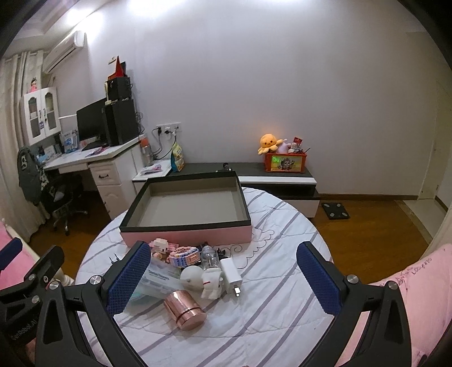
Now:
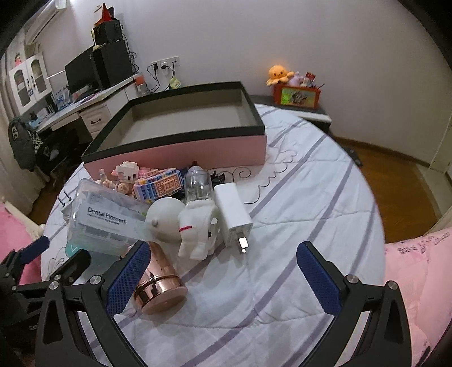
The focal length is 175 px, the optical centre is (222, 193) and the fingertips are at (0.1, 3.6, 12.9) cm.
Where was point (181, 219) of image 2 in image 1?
[203, 278]
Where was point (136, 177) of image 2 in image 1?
[168, 250]
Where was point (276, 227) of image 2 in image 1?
[256, 282]
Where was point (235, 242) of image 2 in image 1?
[232, 290]
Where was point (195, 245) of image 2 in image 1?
[211, 291]
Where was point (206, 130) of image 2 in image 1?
[213, 223]
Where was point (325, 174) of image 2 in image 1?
[292, 246]
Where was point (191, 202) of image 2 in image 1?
[207, 269]
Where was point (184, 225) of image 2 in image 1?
[205, 281]
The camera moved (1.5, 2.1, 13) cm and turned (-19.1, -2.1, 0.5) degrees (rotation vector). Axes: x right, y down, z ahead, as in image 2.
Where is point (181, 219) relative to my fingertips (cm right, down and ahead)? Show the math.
Same point in image 1: (203, 278)
Lens distortion: small
Without the rotation = (203, 278) rotated by (19.1, 2.1, -0.5) degrees = (211, 214)
Parallax in x = 211 - 181 = 30 px
Pixels from centre = 211 - 222 = -11 px
Depth = (focal length * move right - pixels from centre * move ahead) / parallax = (175 * 1.5 - (-11) * 13) / 30 = (262.5 - (-143)) / 30 = 405.5 / 30 = 13.5 cm
Right of the camera = (x - centre x) * depth / focal length = (181 - 222) * 13.5 / 175 = -3.2 cm
Down from the camera = (y - centre y) * depth / focal length = (219 - 193) * 13.5 / 175 = 2.0 cm
Offset = (right, down, depth) - fingertips = (-3.2, 2.0, 13.5) - (0.1, 3.6, 12.9) = (-3.3, -1.6, 0.6) cm
Between the fingers? maybe
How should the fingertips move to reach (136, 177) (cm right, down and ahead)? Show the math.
Same point in image 1: (168, 250)
Lens distortion: small
Without the rotation = (168, 250) rotated by (19.1, 2.1, -0.5) degrees = (178, 190)
Parallax in x = 178 - 136 = 42 px
Pixels from centre = 178 - 222 = -44 px
Depth = (focal length * move right - pixels from centre * move ahead) / parallax = (175 * 1.5 - (-44) * 13) / 42 = (262.5 - (-572)) / 42 = 834.5 / 42 = 19.9 cm
Right of the camera: about -10.8 cm
Down from the camera: about -2.0 cm
Offset = (right, down, depth) - fingertips = (-10.8, -2.0, 19.9) - (0.1, 3.6, 12.9) = (-10.9, -5.6, 7.0) cm
Between the fingers? no
